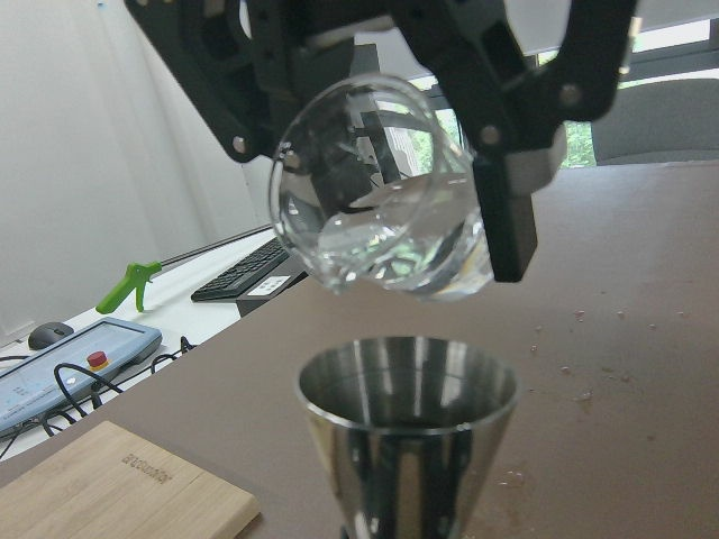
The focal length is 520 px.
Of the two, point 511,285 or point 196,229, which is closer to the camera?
point 511,285

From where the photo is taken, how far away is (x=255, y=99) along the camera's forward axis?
6.28 inches

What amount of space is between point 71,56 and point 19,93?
0.302m

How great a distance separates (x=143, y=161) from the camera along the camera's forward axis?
8.456 feet

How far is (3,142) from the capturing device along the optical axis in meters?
2.192

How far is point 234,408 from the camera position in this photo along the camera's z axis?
54.7 cm

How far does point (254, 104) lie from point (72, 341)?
102.9 centimetres

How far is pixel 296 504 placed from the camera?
0.404 m

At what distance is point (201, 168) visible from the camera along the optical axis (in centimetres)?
245.3

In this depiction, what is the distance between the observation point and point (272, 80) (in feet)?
0.454

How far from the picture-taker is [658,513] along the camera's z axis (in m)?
0.330

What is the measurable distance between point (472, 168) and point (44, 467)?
0.527m

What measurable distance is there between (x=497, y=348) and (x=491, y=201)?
43.9 cm

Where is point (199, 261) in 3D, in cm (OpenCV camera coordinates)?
(-44.6, -3.2, 145.1)

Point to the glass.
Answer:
(382, 207)

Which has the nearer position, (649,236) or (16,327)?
(649,236)

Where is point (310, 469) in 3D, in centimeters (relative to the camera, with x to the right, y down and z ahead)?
(-4.1, 16.5, 43.6)

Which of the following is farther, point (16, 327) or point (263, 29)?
point (16, 327)
